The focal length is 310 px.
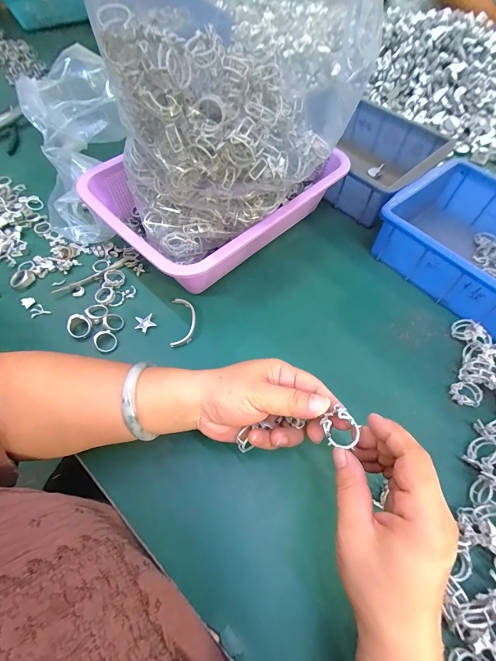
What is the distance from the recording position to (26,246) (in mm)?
419

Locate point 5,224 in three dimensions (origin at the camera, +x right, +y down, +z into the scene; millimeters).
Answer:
(-338, -147, 436)

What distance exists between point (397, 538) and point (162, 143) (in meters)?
0.339

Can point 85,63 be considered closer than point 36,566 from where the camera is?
No

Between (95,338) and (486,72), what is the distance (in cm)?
80.4

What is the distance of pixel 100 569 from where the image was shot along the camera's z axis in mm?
190

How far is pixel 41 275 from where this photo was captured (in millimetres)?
398

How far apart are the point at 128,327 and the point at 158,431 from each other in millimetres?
147

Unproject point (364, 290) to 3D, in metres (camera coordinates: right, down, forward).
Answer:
(0.152, -0.053, 0.410)

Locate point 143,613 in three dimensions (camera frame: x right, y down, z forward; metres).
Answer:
(-0.064, 0.174, 0.192)

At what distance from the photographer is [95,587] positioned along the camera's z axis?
18.0cm

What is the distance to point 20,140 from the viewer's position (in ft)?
1.723

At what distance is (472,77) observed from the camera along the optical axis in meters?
0.565

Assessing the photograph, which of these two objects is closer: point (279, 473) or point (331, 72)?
point (279, 473)

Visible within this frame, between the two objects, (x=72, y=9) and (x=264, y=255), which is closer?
(x=264, y=255)

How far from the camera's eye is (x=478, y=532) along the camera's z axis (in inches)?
9.79

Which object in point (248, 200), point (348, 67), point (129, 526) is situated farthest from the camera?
point (348, 67)

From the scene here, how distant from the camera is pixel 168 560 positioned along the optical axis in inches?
10.20

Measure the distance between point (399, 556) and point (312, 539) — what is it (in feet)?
0.374

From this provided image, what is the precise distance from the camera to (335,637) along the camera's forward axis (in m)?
0.234

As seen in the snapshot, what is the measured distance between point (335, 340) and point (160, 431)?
0.221 meters

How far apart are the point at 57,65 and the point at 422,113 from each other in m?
0.629

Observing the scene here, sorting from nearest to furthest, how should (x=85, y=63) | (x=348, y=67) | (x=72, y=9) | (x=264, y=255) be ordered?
(x=264, y=255) → (x=85, y=63) → (x=348, y=67) → (x=72, y=9)
